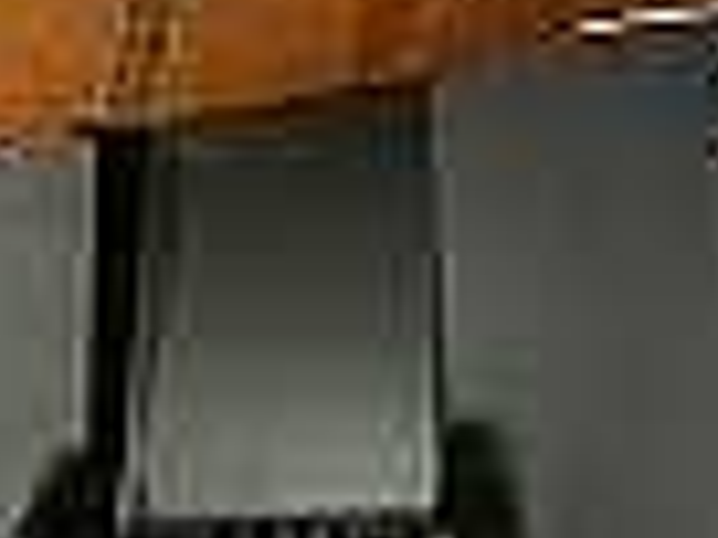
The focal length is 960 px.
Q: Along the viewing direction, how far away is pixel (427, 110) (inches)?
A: Somewhere near 18.3 inches.
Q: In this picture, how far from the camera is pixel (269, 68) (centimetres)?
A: Roughly 70.8 centimetres from the viewpoint.
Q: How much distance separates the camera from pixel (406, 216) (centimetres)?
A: Pixel (406, 216) sits about 45.7 centimetres away.
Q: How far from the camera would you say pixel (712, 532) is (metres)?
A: Looks like 0.385 metres.
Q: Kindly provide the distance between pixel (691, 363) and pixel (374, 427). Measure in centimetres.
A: approx 14.7 centimetres
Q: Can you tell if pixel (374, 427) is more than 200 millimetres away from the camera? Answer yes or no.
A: Yes
